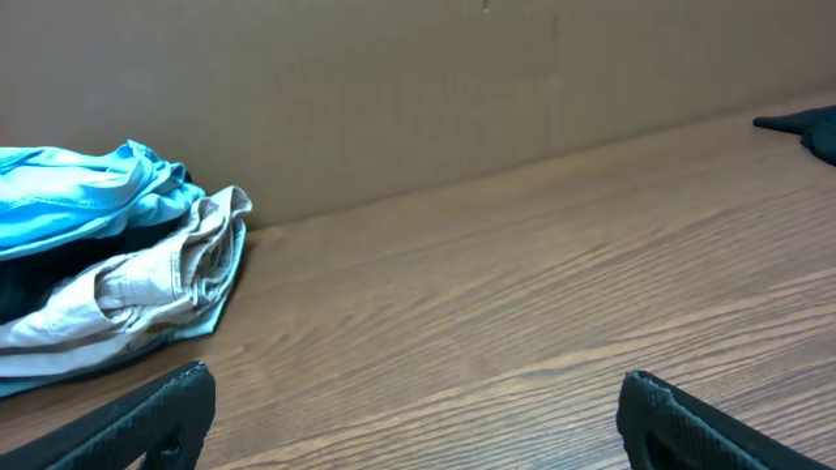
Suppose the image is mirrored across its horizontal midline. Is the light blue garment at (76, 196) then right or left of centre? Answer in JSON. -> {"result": "left"}
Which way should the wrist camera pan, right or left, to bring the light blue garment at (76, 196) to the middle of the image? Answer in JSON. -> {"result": "left"}
